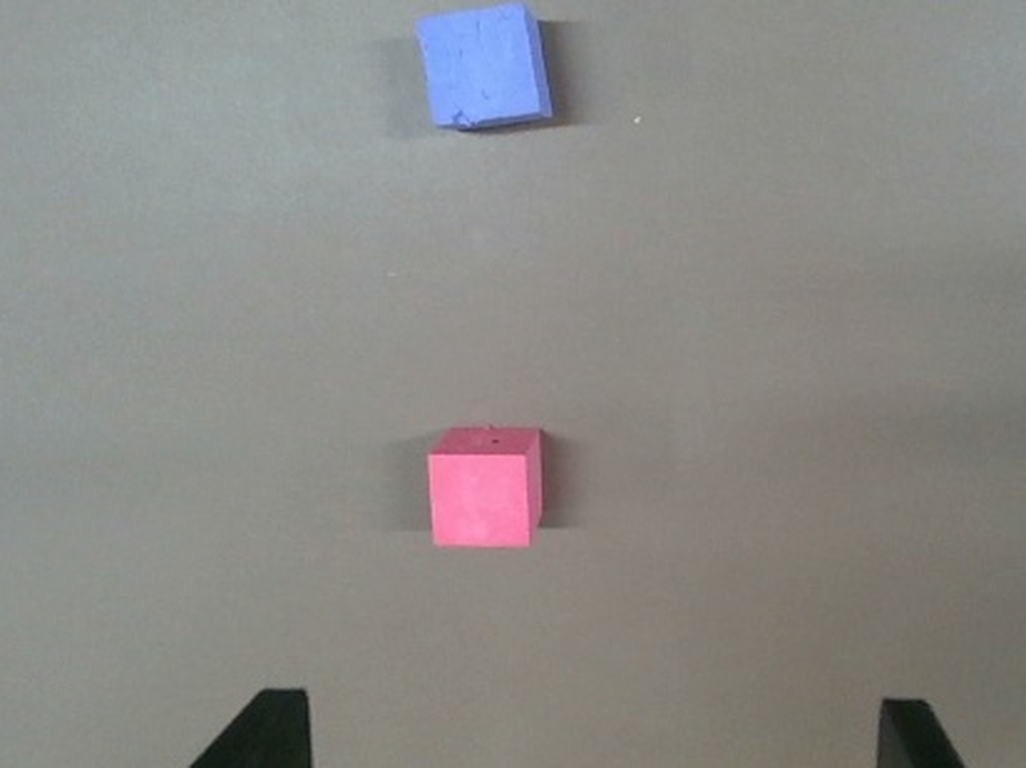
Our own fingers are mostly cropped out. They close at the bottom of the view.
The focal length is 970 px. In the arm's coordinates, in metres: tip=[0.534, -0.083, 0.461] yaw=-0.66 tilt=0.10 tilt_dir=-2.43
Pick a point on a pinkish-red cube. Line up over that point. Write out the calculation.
Pinkish-red cube: pixel (485, 470)
Going straight down, the gripper lands at: (654, 354)
Error right in the image ≈ -0.101 m
Error up in the image ≈ -0.061 m
Image right, in the arm's axes = (cos(yaw), sin(yaw)) = (cos(-0.66), sin(-0.66)) = (0.790, -0.613)
Image up, in the arm's axes = (-sin(yaw), cos(yaw)) = (0.613, 0.790)
Move = error right · image right + error up · image up = -0.101 · (0.790, -0.613) + (-0.061) · (0.613, 0.790) = (-0.117, 0.014) m
Goal = tip + move = (0.534, -0.083) + (-0.117, 0.014) = (0.417, -0.069) m
Distance to move = √((-0.117)² + 0.014²) = 0.118 m
Lined up to begin with (within 0.02 m)? 0.118 ≥ 0.02, so no
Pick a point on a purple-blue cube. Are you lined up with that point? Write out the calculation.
Purple-blue cube: pixel (480, 53)
Going straight down, the gripper lands at: (654, 354)
Error right in the image ≈ -0.090 m
Error up in the image ≈ 0.178 m
Image right, in the arm's axes = (cos(yaw), sin(yaw)) = (cos(-0.66), sin(-0.66)) = (0.790, -0.613)
Image up, in the arm's axes = (-sin(yaw), cos(yaw)) = (0.613, 0.790)
Move = error right · image right + error up · image up = -0.090 · (0.790, -0.613) + 0.178 · (0.613, 0.790) = (0.038, 0.196) m
Goal = tip + move = (0.534, -0.083) + (0.038, 0.196) = (0.572, 0.113) m
Distance to move = √(0.038² + 0.196²) = 0.200 m
Lined up (within 0.02 m)? 0.200 ≥ 0.02, so no
